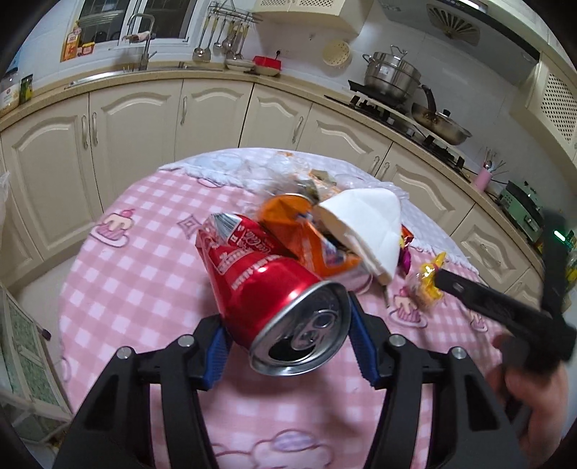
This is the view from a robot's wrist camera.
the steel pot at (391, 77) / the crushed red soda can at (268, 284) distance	116 centimeters
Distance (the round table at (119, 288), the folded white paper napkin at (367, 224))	22 centimeters
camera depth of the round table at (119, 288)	13 centimeters
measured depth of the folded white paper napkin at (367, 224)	20 centimeters
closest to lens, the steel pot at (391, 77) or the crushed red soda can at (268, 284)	The crushed red soda can
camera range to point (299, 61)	129 centimeters
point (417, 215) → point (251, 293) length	41 centimeters
